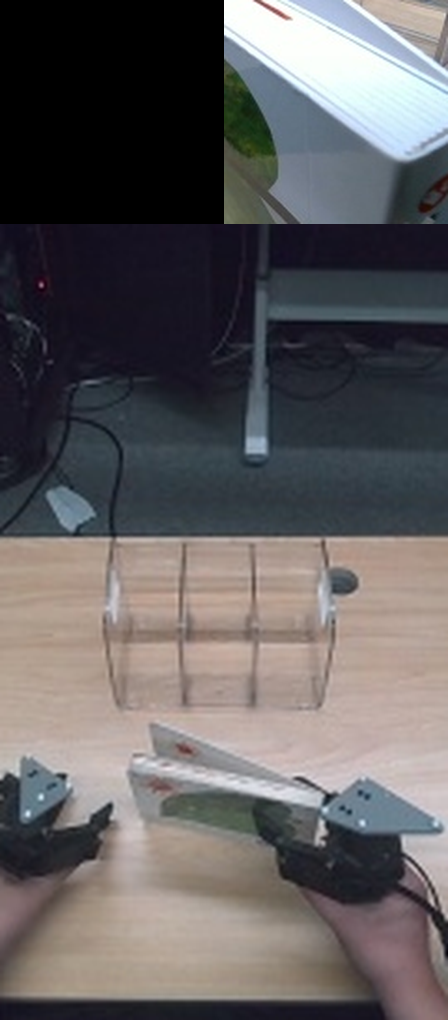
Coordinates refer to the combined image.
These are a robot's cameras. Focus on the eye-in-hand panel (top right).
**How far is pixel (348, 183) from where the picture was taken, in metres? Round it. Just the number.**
0.06

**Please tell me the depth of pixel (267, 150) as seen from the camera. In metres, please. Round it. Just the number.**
0.08

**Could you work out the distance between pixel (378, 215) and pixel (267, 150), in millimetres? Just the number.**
27

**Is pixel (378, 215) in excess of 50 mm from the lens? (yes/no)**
Yes.

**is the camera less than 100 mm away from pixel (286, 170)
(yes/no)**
Yes.

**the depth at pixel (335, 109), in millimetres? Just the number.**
62

